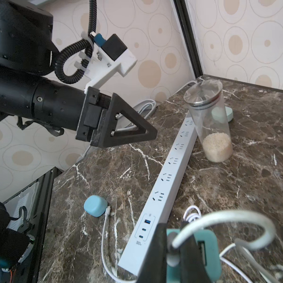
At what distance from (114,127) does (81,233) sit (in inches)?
11.82

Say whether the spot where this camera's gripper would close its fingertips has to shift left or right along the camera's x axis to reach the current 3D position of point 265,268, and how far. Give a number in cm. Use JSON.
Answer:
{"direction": "right", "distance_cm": 14.4}

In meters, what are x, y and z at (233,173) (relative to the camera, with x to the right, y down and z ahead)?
(0.187, 0.060, 0.291)

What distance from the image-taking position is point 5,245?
406 mm

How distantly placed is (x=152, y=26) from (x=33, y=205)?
71.1 cm

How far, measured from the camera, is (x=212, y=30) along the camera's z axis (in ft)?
1.751

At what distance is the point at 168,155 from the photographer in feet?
1.250

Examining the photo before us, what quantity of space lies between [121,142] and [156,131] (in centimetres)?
5.5

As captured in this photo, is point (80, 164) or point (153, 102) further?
point (153, 102)

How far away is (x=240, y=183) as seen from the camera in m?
0.270

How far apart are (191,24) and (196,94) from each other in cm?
51.4

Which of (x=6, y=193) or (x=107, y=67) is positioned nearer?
(x=107, y=67)

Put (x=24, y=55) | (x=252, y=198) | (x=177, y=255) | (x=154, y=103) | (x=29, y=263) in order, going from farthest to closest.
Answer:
(x=154, y=103) > (x=29, y=263) > (x=252, y=198) > (x=24, y=55) > (x=177, y=255)

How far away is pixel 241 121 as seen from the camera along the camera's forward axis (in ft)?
1.206

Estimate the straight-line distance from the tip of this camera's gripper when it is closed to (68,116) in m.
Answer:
0.196

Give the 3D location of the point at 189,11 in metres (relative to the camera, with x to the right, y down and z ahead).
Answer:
(0.188, -0.470, 0.584)

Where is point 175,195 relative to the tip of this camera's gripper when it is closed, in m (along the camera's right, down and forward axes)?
(0.054, 0.056, 0.233)

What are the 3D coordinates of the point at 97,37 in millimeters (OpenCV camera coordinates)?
(-58, -134, 234)

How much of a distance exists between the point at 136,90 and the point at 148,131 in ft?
1.621

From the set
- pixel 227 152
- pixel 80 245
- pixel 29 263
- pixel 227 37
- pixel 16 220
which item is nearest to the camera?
pixel 227 152

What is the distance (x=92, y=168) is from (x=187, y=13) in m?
0.646

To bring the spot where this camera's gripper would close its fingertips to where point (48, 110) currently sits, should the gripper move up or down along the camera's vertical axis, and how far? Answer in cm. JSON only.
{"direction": "up", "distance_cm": 8.7}

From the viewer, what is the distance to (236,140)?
1.114ft

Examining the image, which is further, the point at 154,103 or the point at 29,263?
the point at 154,103

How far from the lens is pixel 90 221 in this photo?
410mm

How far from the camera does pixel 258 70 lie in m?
0.445

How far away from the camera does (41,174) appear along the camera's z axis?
71.8cm
